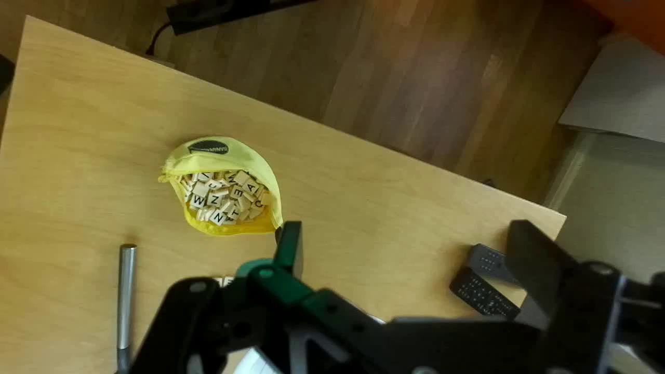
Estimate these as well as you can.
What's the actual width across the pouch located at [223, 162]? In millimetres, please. 144 mm
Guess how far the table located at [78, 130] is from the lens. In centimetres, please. 50.1 cm
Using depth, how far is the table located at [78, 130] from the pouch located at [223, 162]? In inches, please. 7.6 in
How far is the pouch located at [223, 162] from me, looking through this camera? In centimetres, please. 50.6 cm
